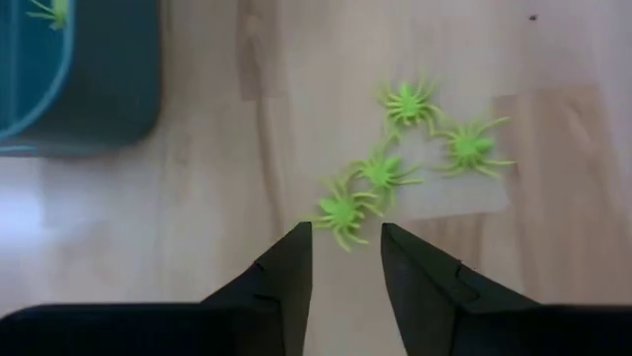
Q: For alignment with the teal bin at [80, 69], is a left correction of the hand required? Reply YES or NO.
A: YES
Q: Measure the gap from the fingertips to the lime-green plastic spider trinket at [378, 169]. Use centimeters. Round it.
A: 4 centimeters.
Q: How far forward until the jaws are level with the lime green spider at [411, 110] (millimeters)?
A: Something like 45 millimeters.
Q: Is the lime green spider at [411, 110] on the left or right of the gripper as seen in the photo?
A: Confirmed: right.
